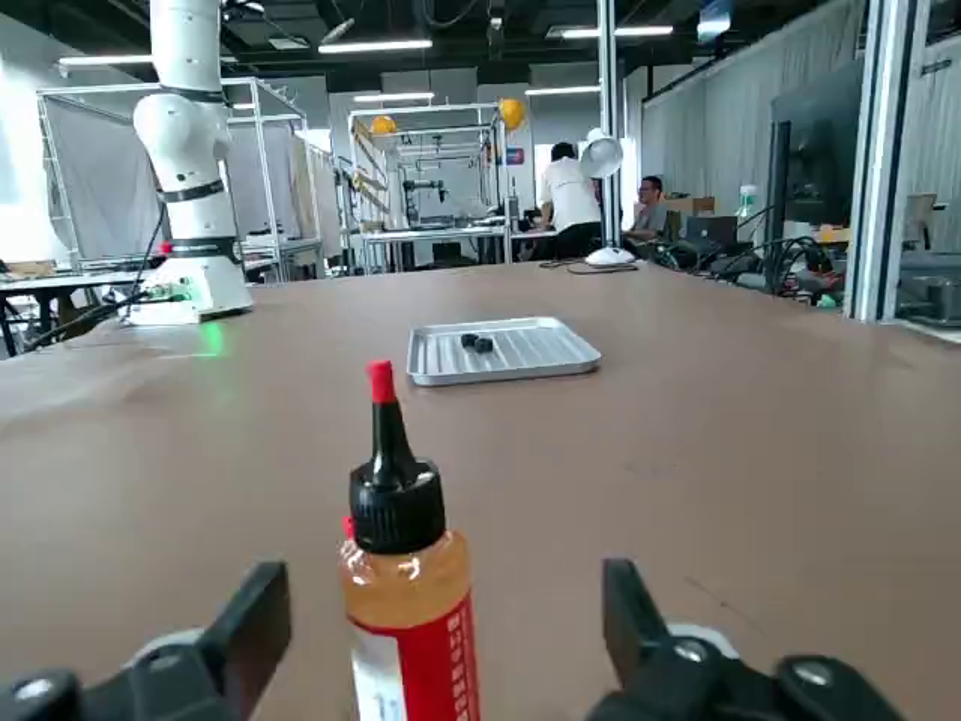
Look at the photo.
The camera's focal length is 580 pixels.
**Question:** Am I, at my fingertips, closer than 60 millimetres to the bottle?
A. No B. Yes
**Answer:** B

